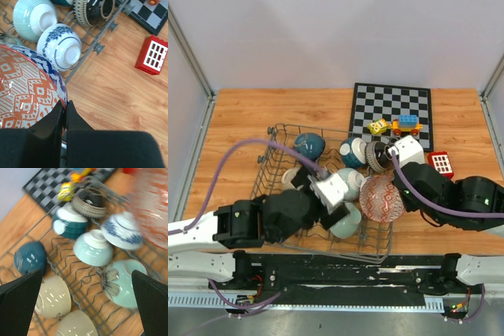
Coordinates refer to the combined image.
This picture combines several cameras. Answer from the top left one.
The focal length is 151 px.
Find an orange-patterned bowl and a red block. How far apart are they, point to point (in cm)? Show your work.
Orange-patterned bowl: at (8, 91), depth ≈ 18.2 cm
Red block: at (152, 54), depth ≈ 42.3 cm
Gap in the image plane ≈ 31.7 cm
Depth gap = 42.3 − 18.2 = 24.1 cm
Straight-line distance = √(gap in the image plane² + depth gap²) = √(31.7² + 24.1²) = 39.8 cm
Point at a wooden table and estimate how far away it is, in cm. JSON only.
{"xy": [134, 98], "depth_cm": 45.0}
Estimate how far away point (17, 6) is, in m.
0.324
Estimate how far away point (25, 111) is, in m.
0.184
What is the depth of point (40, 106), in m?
0.182
